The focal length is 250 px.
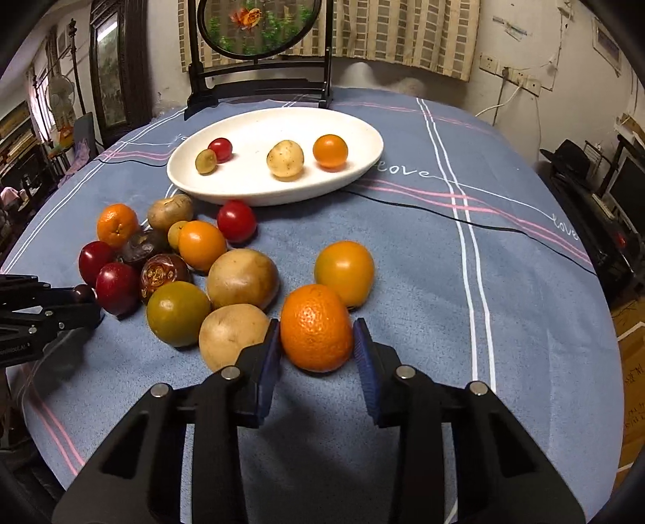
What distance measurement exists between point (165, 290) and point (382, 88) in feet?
3.912

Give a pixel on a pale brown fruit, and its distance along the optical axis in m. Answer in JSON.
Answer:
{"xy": [233, 335], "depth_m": 0.107}

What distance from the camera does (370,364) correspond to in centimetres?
8.6

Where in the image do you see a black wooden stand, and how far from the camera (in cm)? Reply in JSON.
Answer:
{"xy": [258, 86], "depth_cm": 47.0}

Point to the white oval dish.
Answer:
[363, 161]

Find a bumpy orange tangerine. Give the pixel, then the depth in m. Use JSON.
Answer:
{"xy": [315, 327], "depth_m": 0.108}

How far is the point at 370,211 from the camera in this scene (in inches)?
8.44

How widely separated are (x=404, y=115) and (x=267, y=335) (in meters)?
0.476

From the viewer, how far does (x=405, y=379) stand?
0.074 m

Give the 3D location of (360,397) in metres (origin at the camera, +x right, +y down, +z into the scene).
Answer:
(0.022, 0.070, 0.116)

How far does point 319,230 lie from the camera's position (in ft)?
0.650

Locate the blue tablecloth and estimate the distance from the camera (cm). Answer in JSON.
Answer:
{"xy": [423, 282], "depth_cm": 16.5}

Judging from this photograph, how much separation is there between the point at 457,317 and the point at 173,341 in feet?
0.584

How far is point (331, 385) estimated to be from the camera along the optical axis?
0.398 ft

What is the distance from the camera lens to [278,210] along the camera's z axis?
0.214 meters

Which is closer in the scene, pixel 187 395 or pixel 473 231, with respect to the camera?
pixel 187 395

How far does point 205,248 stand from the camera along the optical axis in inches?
6.13

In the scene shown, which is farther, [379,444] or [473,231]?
[473,231]

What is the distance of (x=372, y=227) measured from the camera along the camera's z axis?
7.86 inches

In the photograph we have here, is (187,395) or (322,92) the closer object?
(187,395)

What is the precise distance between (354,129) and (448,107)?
0.419 metres

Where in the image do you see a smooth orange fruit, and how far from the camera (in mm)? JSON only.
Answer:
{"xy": [345, 272], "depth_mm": 138}

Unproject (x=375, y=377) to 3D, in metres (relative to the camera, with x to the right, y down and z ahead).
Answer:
(0.020, 0.040, 0.078)
